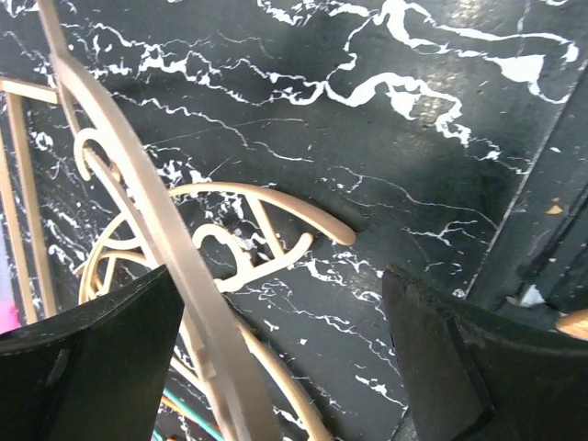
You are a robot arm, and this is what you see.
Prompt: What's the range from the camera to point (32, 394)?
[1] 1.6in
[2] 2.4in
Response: [2]

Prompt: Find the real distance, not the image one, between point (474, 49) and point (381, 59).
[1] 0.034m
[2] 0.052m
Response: [2]

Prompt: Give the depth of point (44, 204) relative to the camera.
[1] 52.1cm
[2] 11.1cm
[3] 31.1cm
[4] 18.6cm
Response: [1]

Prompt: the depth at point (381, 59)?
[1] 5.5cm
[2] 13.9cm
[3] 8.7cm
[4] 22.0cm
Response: [4]

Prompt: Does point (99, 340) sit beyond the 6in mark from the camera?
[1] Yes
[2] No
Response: [2]

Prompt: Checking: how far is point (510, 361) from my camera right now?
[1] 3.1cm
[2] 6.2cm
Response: [2]

